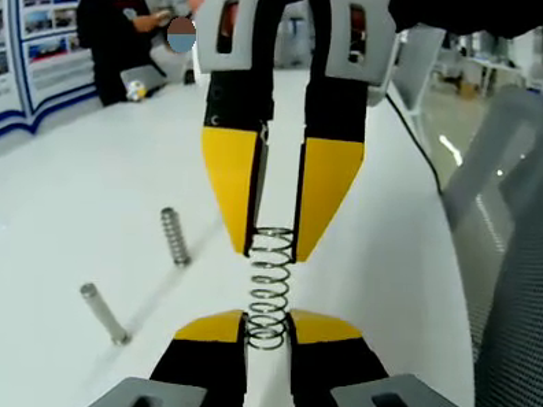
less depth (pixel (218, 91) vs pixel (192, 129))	Pixel (218, 91)
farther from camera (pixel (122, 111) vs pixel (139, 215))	Pixel (122, 111)
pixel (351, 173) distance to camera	94 mm
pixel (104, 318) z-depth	160 mm
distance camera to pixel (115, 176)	436 mm
